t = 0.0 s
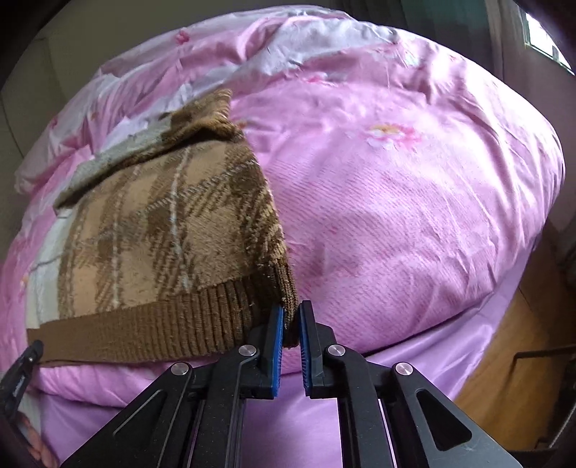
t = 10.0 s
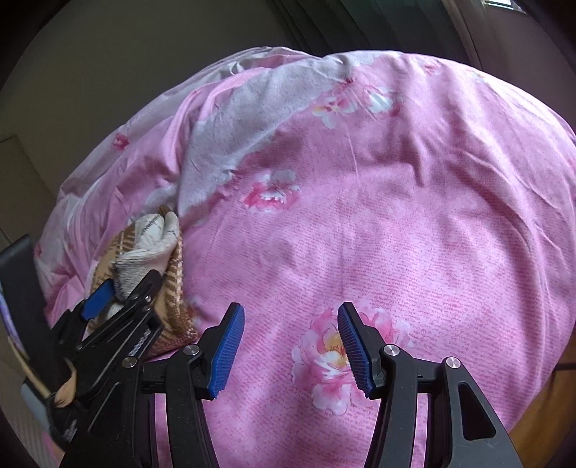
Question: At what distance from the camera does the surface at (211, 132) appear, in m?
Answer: approximately 0.286 meters

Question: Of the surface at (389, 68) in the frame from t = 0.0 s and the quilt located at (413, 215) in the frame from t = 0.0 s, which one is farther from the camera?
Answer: the surface at (389, 68) in the frame from t = 0.0 s

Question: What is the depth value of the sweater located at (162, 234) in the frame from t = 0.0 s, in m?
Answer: approximately 0.156 meters

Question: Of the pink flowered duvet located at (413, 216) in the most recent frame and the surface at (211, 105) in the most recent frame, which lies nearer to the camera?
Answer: the pink flowered duvet located at (413, 216) in the most recent frame

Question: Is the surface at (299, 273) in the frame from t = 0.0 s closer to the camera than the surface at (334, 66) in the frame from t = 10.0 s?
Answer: yes

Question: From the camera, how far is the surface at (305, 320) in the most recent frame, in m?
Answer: approximately 0.172 meters

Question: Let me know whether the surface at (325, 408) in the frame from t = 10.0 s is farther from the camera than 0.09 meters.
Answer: yes

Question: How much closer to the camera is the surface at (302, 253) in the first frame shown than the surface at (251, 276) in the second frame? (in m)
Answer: 0.082 meters

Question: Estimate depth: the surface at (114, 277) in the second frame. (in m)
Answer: approximately 0.168 meters

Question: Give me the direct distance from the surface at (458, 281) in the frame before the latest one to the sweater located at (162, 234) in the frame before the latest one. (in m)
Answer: approximately 0.243 meters

